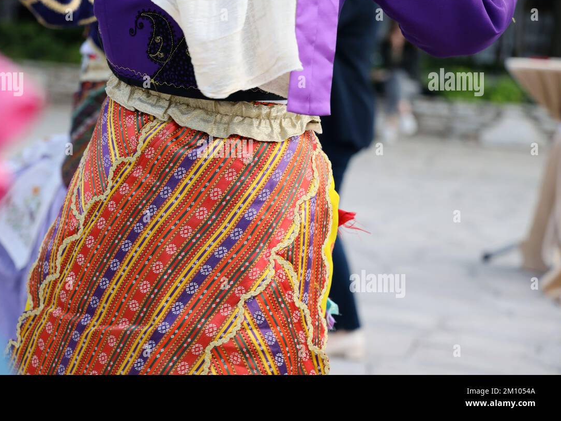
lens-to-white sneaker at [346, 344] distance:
4.84 metres
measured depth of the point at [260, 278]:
3.08 metres
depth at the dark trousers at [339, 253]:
4.37 metres
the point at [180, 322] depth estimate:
3.09 metres
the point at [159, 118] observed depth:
3.13 metres
